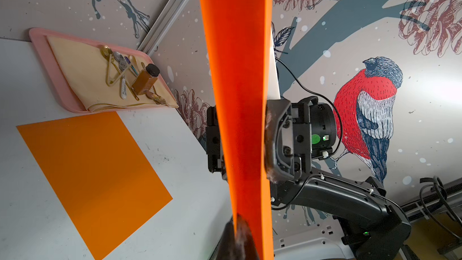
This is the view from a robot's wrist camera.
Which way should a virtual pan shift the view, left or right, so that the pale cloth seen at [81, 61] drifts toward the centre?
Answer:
left
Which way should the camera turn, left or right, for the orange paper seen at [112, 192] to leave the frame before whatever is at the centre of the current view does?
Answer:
right
